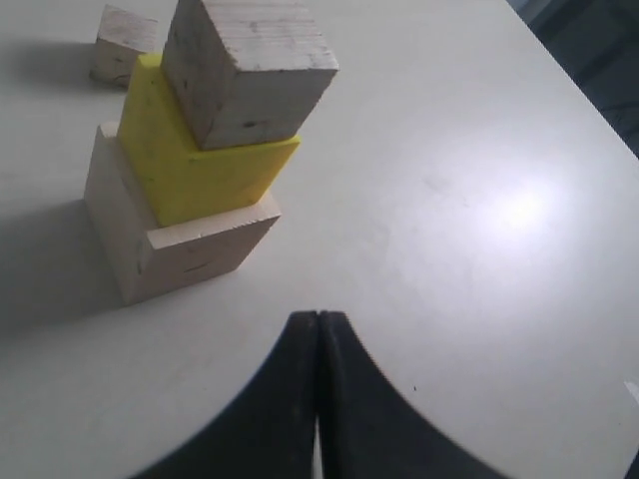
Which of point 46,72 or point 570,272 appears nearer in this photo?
point 46,72

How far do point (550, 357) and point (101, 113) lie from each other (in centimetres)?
44.2

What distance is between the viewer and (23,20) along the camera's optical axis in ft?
1.231

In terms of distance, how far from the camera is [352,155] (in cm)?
47.6

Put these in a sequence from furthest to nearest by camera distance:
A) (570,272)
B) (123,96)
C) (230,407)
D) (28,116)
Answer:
(570,272), (123,96), (28,116), (230,407)

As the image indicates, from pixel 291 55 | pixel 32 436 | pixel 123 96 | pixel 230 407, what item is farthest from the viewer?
pixel 123 96

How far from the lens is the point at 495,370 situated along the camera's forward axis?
1.384 ft

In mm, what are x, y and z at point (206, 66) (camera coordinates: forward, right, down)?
(190, -43, -58)

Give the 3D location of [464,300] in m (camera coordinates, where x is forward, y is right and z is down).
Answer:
(0.447, 0.133, 0.076)

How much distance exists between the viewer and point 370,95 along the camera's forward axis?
53.9 cm

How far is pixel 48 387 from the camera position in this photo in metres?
0.266

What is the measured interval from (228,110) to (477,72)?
0.575 m

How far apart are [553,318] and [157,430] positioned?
0.390 m

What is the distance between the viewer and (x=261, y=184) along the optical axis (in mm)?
263

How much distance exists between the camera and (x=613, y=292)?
56.7 cm

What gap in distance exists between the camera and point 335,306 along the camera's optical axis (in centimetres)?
37.8

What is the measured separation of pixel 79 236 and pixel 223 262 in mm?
91

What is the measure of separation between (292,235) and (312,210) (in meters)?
0.034

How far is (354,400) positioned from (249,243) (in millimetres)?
240

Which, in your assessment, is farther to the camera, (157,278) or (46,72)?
(46,72)

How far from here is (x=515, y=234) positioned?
0.535 meters

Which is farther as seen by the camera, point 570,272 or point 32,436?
point 570,272

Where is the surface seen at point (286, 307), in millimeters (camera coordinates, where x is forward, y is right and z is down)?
(357, -23, 66)
